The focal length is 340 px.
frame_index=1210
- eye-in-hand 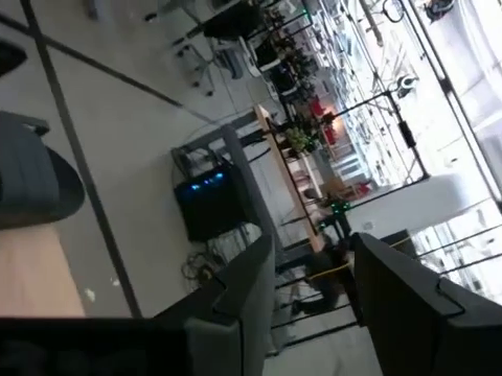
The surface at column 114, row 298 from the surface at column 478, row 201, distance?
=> 326 cm
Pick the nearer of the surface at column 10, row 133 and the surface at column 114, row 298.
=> the surface at column 10, row 133
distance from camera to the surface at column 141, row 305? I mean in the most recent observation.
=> 188 cm
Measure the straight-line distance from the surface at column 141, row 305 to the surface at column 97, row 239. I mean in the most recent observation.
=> 43 cm
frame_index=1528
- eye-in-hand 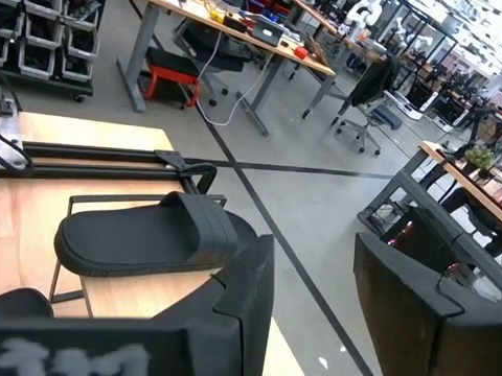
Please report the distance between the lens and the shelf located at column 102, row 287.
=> 36 cm
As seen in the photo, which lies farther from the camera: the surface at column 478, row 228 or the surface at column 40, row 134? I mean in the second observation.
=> the surface at column 478, row 228
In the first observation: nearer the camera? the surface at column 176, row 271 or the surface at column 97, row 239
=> the surface at column 97, row 239
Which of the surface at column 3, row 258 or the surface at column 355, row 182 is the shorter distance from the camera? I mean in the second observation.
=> the surface at column 3, row 258
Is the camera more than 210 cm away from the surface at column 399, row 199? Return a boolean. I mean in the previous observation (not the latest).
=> true
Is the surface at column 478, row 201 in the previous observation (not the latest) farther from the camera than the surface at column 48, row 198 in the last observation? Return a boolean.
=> true
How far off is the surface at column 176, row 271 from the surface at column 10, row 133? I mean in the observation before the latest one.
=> 210 cm
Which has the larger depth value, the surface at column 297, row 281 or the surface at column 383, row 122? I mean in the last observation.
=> the surface at column 383, row 122
